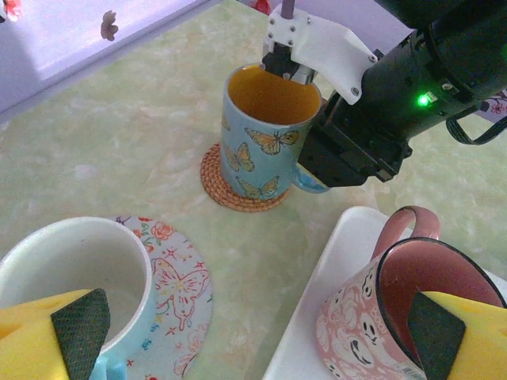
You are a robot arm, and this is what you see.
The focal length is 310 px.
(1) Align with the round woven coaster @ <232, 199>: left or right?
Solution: left
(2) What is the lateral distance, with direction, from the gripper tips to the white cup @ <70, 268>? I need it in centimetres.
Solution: left: 13.1 centimetres
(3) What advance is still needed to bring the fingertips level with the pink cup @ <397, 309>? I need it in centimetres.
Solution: 11.9 centimetres
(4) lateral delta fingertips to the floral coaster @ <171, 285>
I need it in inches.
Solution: left: 3.1 inches
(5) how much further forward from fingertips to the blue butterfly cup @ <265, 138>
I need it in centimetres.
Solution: 17.8 centimetres
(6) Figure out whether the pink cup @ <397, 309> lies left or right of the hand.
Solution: right
